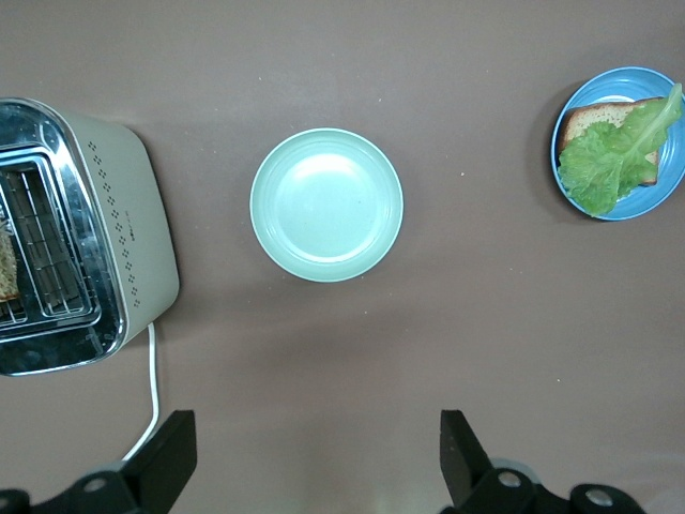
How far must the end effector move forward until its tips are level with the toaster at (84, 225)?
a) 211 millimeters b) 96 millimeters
a

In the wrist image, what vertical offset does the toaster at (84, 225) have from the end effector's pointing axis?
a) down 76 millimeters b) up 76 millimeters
b

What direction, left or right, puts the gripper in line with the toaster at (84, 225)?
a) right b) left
b

